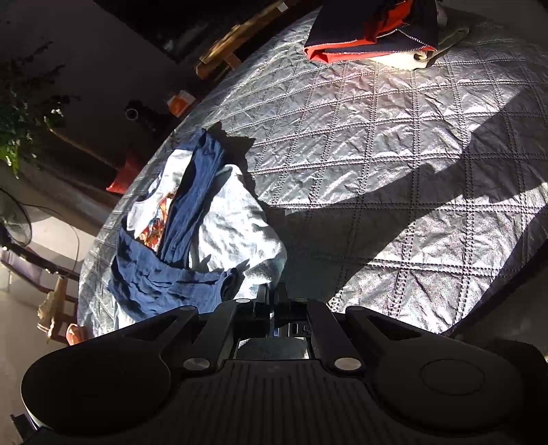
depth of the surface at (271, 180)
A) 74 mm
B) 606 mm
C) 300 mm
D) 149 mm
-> C
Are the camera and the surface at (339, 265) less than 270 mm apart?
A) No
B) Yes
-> B
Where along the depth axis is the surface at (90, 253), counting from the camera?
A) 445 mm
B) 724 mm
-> B
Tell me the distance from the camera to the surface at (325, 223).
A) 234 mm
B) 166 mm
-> A
